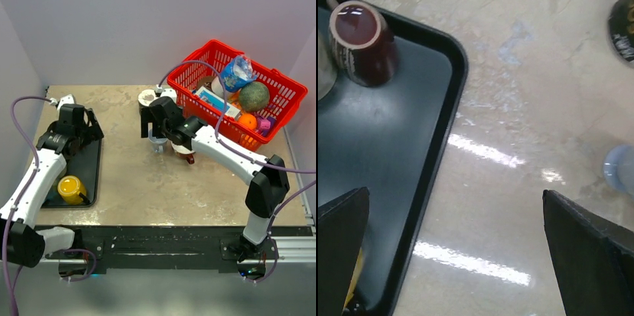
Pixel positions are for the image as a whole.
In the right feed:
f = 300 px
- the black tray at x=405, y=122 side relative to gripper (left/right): left
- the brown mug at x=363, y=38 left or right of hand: left
